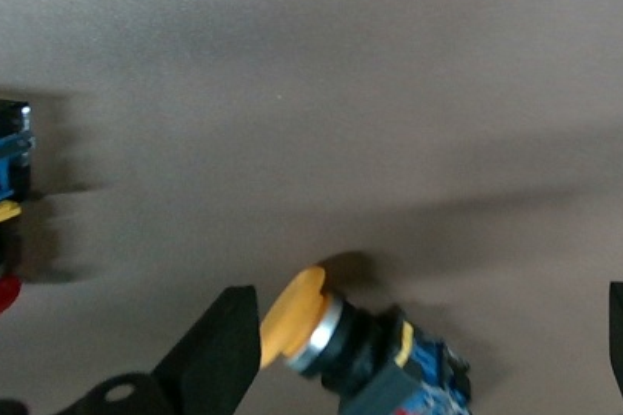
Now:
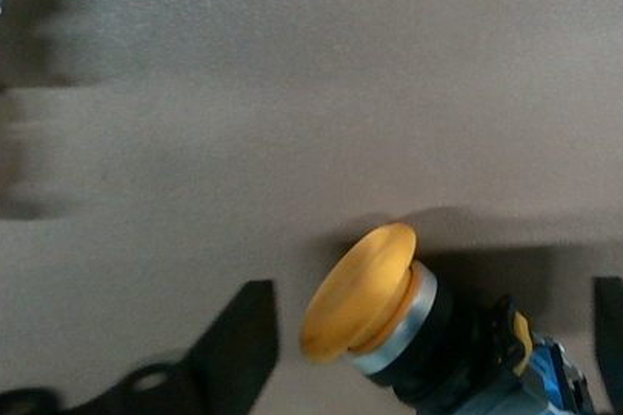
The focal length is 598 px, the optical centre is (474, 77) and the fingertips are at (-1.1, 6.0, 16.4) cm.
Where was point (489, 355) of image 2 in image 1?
[384, 353]
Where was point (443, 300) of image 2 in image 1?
[347, 317]
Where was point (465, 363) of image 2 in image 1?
[365, 360]
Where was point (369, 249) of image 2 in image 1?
[297, 285]
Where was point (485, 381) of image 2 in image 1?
[378, 371]
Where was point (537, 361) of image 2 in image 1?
[421, 355]
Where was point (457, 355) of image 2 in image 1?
[358, 355]
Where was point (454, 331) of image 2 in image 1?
[355, 338]
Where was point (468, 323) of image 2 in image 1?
[366, 331]
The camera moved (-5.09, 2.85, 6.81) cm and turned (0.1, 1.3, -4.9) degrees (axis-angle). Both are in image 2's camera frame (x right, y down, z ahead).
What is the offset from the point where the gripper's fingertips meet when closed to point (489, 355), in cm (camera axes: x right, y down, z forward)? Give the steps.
In image 1: (384, 353)
Lens distortion: small
Without the rotation = (384, 353) rotated by (-0.1, -1.3, 4.9) degrees = (347, 346)
Parallax in x = 347 - 489 = -142 px
Pixels from centre = 347 - 474 = -127 px
Depth = (focal length * move right - pixels from centre * move ahead) / parallax = (598 * (-5.09) - (-127) * 6.81) / (-142) = (-3043.82 - (-864.87)) / (-142) = -2178.95 / (-142) = 15.3 cm
Right of the camera = (x - centre x) * depth / focal length = (489 - 474) * 15.3 / 598 = 0.4 cm
Down from the camera = (y - centre y) * depth / focal length = (355 - 77) * 15.3 / 598 = 7.1 cm
Offset = (right, down, depth) - fingertips = (0.4, 7.1, 15.3) - (-1.1, 6.0, 16.4) = (1.5, 1.1, -1.1) cm
Would the fingertips close on that exact spot? maybe
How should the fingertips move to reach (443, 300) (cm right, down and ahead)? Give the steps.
In image 1: (347, 317)
Lens distortion: small
Without the rotation = (347, 317) rotated by (-0.1, -1.3, 4.9) degrees = (312, 307)
Parallax in x = 312 - 443 = -131 px
Pixels from centre = 312 - 474 = -162 px
Depth = (focal length * move right - pixels from centre * move ahead) / parallax = (598 * (-5.09) - (-162) * 6.81) / (-131) = (-3043.82 - (-1103.22)) / (-131) = -1940.6 / (-131) = 14.8 cm
Right of the camera = (x - centre x) * depth / focal length = (443 - 474) * 14.8 / 598 = -0.8 cm
Down from the camera = (y - centre y) * depth / focal length = (300 - 77) * 14.8 / 598 = 5.5 cm
Offset = (right, down, depth) - fingertips = (-0.8, 5.5, 14.8) - (-1.1, 6.0, 16.4) = (0.3, -0.5, -1.6) cm
Would the fingertips close on that exact spot? yes
